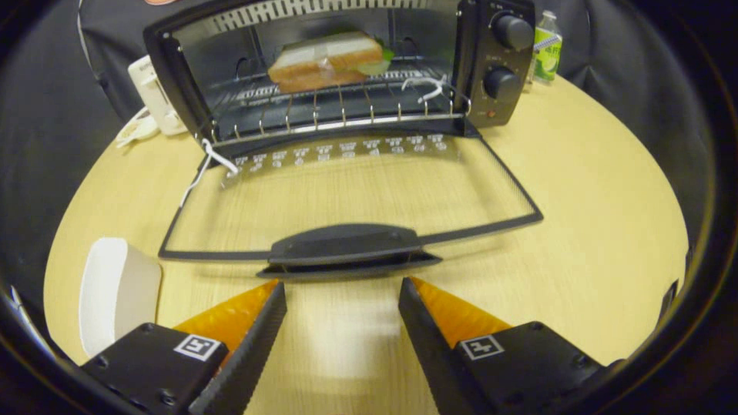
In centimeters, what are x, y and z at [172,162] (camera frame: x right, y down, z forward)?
(-25.7, -6.3, 24.4)

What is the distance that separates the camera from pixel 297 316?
145mm

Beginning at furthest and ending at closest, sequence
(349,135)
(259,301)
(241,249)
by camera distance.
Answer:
(349,135), (241,249), (259,301)

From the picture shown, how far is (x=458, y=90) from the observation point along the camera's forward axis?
0.20 meters

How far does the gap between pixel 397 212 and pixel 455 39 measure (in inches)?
7.35

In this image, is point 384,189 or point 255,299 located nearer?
point 255,299

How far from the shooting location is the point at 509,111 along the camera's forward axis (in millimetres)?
220

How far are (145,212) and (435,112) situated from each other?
344 mm

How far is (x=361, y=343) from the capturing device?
133mm

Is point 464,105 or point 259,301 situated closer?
point 259,301

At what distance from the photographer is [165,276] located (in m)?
0.15

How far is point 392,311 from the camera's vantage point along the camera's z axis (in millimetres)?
148

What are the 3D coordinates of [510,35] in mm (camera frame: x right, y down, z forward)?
(123, -156, 125)

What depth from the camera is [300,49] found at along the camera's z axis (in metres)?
0.21

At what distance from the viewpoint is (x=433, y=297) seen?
12.6 centimetres

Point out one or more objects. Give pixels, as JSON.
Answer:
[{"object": "pale wooden desk", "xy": [601, 231]}, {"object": "black toaster oven", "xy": [339, 61]}]

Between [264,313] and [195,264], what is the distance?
0.349 feet

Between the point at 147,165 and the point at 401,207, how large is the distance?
35.2 centimetres
